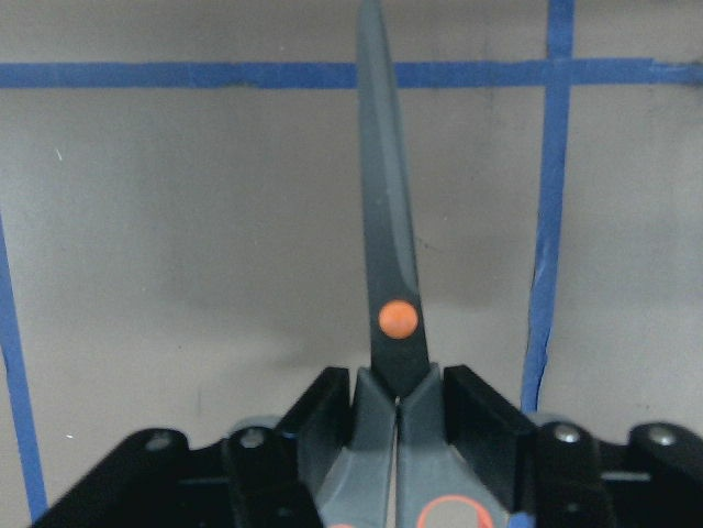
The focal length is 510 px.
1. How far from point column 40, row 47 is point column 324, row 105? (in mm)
118
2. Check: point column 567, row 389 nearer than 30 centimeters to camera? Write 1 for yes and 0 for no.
1
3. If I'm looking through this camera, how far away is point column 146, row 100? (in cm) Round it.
21
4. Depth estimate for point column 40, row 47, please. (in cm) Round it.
21
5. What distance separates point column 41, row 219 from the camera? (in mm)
223
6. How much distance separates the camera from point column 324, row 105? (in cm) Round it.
21
